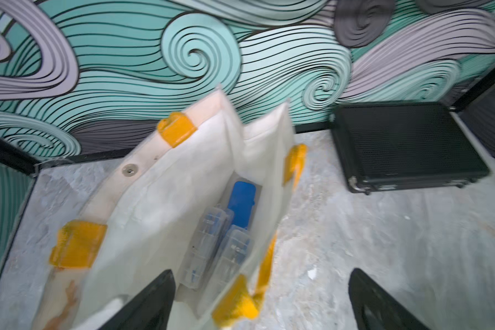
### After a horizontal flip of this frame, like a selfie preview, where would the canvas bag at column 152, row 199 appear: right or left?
right

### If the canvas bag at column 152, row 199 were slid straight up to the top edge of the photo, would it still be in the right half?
no

